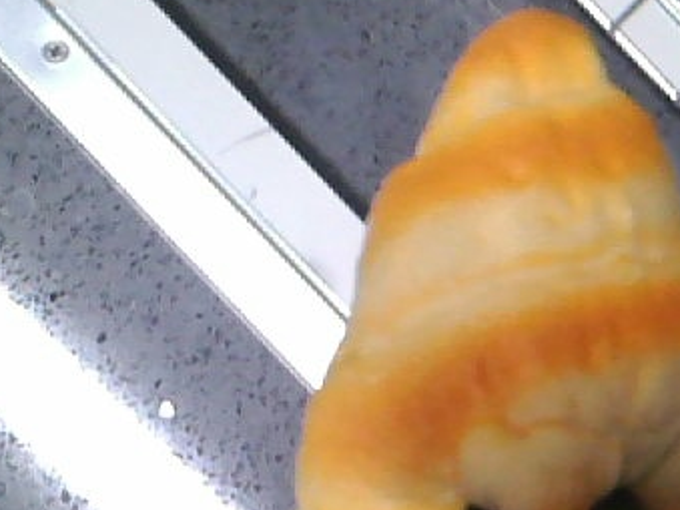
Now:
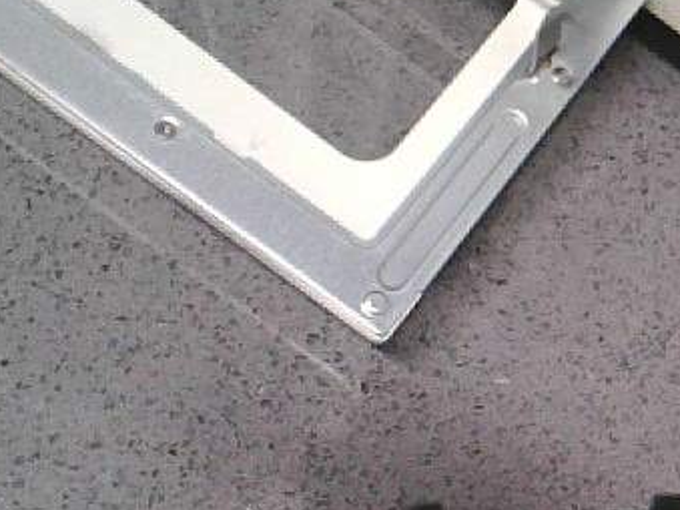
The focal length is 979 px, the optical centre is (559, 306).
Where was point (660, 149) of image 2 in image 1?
out of view
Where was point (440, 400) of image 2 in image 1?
out of view
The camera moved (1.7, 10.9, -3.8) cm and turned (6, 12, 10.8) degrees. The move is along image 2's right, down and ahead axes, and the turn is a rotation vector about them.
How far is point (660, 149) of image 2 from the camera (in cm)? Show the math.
Same point in image 1: out of view, so can't triangulate
Depth by eye ≈ 37.1 cm
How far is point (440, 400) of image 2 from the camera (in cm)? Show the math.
Same point in image 1: out of view, so can't triangulate
Depth by eye ≈ 31.5 cm
